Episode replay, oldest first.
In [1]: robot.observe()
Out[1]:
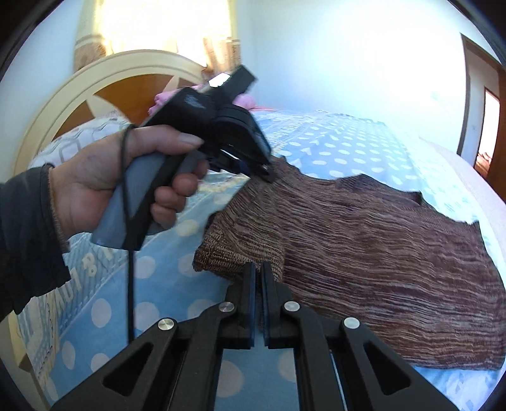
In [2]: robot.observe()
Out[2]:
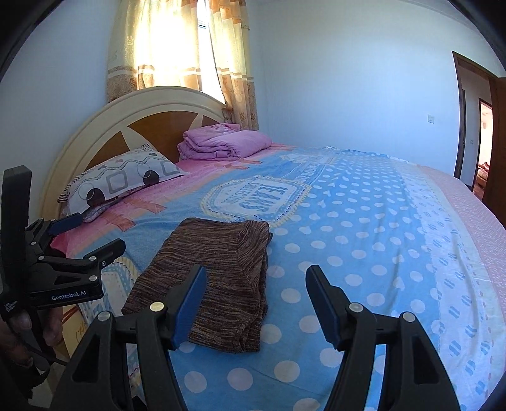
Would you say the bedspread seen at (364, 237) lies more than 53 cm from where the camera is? No.
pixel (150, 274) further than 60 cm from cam No.
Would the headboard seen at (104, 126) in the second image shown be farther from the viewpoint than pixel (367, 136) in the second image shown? No.
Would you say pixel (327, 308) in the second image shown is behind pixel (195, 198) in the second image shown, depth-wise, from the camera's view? No.
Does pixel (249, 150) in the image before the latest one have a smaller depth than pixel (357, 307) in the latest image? No.
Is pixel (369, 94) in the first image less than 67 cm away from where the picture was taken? No.
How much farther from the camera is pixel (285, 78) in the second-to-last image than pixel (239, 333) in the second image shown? 159 cm.
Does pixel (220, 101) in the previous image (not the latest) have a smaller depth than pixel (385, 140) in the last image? Yes.
